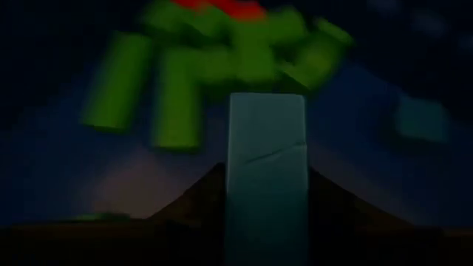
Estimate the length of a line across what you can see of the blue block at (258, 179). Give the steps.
Actual size ≈ 2.9 cm
Edge pixels: (227, 179), (307, 180)
Apparent size = √((307 - 227)² + (180 - 179)²) = 80 px
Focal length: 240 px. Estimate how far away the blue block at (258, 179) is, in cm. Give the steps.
Distance = focal length × actual size / apparent size = 240 × 2.9 / 80 = 8.7 cm
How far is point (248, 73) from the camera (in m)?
0.183
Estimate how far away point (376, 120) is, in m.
0.193
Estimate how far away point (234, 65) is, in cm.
18.5
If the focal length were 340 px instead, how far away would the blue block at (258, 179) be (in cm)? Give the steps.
Distance = focal length × actual size / apparent size = 340 × 2.9 / 80 = 12.3 cm
